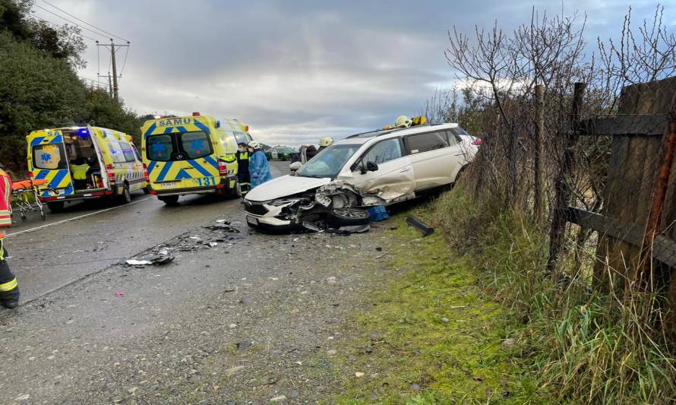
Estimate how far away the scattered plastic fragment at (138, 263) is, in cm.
586.7
